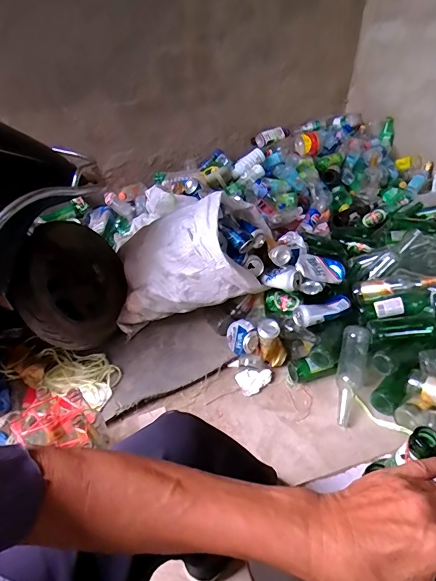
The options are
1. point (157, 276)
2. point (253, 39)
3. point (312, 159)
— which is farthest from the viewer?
point (312, 159)

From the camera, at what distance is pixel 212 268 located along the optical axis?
3.278ft

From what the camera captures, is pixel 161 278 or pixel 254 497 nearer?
pixel 254 497

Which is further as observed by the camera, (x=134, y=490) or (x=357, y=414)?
(x=357, y=414)

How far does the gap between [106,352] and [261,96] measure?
136.2 centimetres

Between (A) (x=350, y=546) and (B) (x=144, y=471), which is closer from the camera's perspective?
(A) (x=350, y=546)

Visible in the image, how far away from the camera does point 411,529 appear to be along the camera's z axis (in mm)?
259

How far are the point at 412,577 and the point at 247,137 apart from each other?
184.5 centimetres

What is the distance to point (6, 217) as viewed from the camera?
0.74 m

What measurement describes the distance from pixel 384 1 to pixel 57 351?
205.0 cm

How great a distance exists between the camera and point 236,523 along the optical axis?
0.28 metres

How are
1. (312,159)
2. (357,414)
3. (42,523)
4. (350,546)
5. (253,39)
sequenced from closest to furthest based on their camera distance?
1. (350,546)
2. (42,523)
3. (357,414)
4. (253,39)
5. (312,159)

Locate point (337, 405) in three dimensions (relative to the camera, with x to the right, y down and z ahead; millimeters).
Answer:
(313, 302, 999)

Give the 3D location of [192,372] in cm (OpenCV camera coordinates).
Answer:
(-7.3, 23.3, 107.9)

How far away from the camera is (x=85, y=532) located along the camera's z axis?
0.29 m

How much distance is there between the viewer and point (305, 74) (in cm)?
181.0

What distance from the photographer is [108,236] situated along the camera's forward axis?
1471 millimetres

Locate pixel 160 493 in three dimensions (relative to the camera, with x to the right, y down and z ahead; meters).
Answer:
(-0.044, 0.157, 0.294)

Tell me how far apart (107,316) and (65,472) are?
2.909ft

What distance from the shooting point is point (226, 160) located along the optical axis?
1782 mm

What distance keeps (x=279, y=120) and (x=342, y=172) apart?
403 mm

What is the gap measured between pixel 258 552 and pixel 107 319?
956mm

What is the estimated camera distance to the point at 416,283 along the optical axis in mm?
1110
